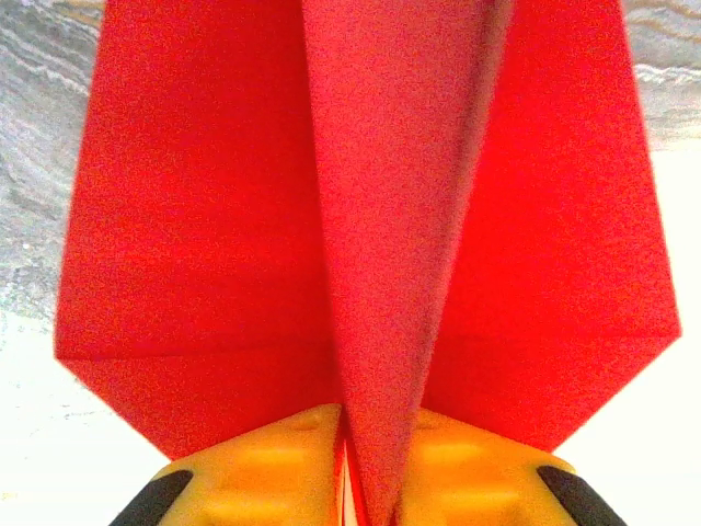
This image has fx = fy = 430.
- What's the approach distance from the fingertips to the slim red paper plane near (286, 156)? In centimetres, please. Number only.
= 1.5
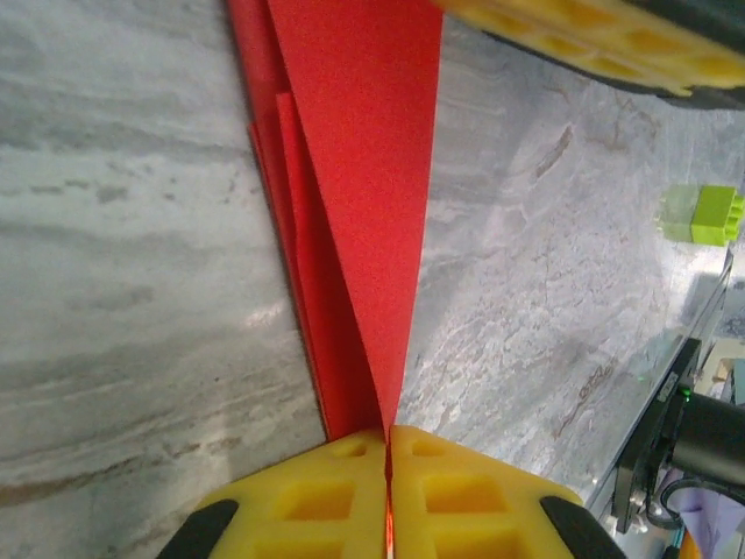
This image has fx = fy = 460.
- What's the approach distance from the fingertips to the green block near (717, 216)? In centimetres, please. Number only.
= 22.4
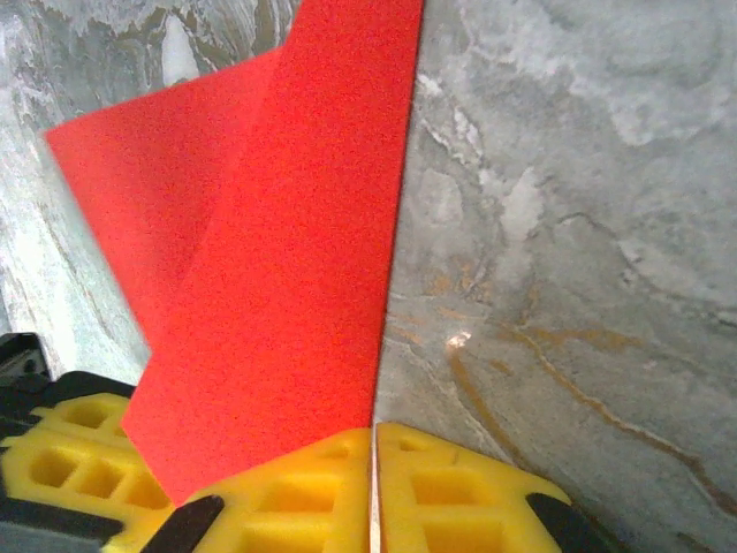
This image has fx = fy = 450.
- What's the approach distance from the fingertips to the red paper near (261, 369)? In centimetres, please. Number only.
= 1.0
